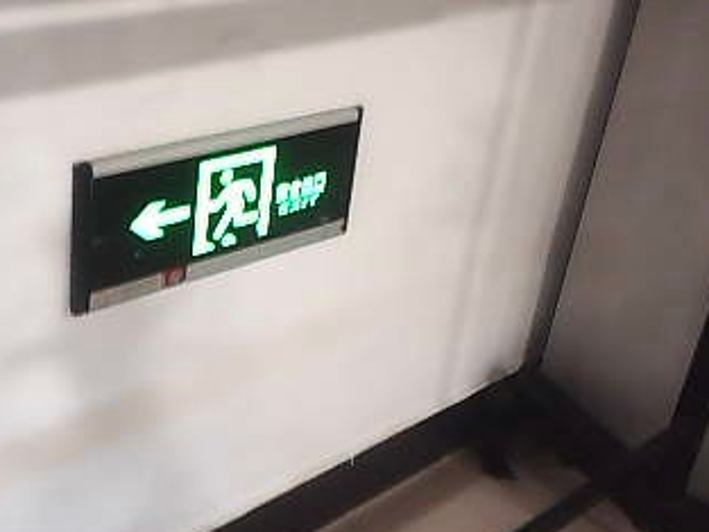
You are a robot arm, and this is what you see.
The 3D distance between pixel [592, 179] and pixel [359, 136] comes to 55.9 centimeters.
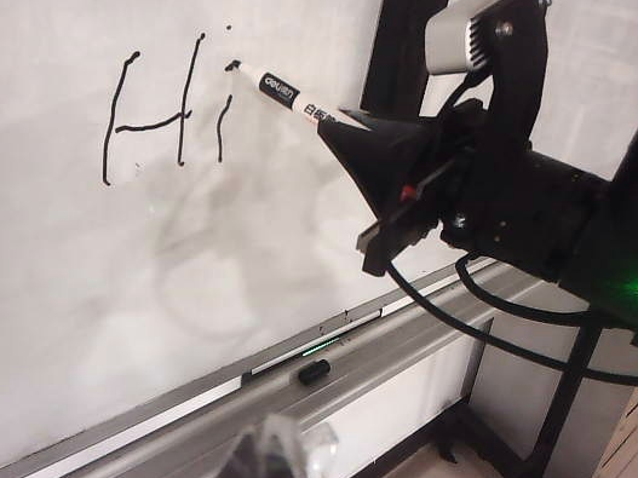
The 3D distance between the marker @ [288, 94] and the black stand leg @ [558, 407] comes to 139.8 centimeters.
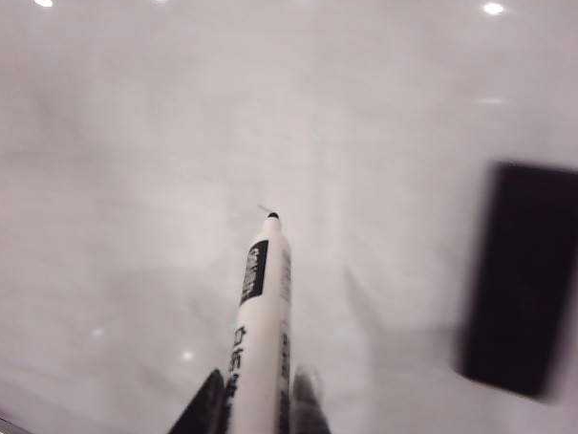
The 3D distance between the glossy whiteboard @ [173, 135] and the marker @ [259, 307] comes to 24.2 centimeters.
